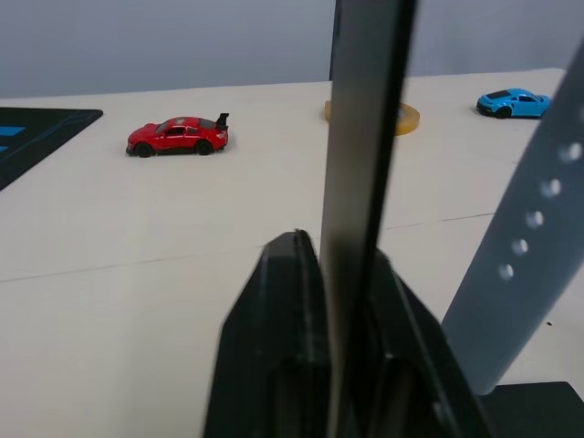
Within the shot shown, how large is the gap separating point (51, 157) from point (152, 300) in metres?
0.250

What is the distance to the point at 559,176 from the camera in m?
0.083

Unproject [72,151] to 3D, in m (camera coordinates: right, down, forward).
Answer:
(-0.223, -0.069, 0.368)

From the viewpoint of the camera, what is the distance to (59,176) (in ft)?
1.065

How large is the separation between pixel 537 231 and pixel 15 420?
0.200 meters

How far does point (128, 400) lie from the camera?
0.152 m

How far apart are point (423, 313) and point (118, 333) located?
0.164 metres

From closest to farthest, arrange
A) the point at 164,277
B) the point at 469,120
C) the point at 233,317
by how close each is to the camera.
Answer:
the point at 233,317
the point at 164,277
the point at 469,120

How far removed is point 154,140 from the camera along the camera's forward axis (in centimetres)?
35.6

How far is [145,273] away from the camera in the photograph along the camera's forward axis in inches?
8.61

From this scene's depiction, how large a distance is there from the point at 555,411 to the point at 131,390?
0.598ft

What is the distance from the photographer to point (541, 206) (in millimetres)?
88

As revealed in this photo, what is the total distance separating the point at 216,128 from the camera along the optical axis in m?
0.365

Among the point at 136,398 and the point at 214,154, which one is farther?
the point at 214,154

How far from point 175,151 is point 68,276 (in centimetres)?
17.9

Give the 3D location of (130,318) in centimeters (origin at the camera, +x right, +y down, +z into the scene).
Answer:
(-8.4, 5.3, 18.9)

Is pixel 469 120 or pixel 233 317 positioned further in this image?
pixel 469 120

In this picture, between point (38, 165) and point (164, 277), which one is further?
point (38, 165)

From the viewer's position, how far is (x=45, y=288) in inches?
8.13

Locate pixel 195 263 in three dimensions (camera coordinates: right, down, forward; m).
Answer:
(-0.059, 0.028, 0.228)

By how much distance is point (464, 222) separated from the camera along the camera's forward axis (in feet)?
0.881

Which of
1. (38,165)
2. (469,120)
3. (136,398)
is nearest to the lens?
(136,398)

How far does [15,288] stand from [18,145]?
0.798 ft
